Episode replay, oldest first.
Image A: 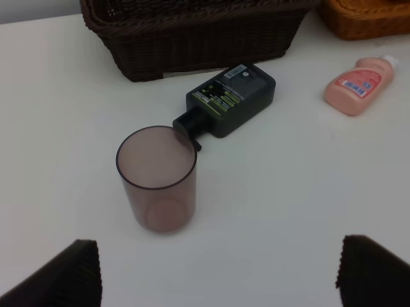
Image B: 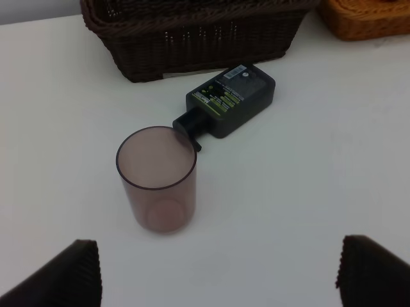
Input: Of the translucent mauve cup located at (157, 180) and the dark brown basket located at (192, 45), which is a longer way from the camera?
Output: the dark brown basket
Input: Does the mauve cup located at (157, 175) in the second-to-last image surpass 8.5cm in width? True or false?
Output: false
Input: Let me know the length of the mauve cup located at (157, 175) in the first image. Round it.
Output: about 11cm
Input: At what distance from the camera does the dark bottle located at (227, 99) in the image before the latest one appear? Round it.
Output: about 46cm
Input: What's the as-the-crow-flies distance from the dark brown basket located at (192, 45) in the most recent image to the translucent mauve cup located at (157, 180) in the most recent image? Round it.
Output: about 20cm
